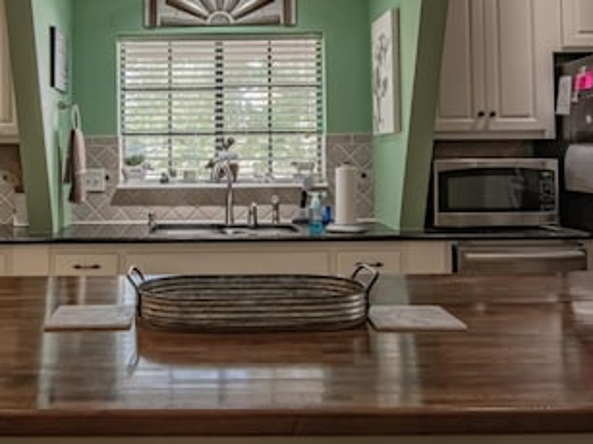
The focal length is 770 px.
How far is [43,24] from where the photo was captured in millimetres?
3590

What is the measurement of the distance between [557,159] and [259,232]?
158 centimetres

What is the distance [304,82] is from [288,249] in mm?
1231

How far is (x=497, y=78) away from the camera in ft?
13.4

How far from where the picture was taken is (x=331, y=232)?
381 centimetres

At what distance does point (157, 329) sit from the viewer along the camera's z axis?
1587 millimetres

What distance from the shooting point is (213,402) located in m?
1.10

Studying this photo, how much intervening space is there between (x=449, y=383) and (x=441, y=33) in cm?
263

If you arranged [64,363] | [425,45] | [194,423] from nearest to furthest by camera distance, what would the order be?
[194,423] → [64,363] → [425,45]

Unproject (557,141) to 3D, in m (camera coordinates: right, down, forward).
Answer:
(1.36, -0.42, 4.15)

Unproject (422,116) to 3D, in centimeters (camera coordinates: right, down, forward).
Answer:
(58, -49, 367)

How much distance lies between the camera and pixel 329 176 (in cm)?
444

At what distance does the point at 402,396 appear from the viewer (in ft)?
3.71

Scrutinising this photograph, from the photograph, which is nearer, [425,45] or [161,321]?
[161,321]

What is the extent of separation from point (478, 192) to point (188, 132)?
164cm

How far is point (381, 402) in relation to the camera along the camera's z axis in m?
1.10

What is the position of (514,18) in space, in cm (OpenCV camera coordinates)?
(112, -105, 408)

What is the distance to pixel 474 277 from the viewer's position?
2338mm

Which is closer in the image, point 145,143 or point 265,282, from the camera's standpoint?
point 265,282

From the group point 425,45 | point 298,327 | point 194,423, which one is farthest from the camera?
point 425,45

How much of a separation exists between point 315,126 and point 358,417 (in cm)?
349

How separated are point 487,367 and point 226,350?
456 mm

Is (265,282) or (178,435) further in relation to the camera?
(265,282)
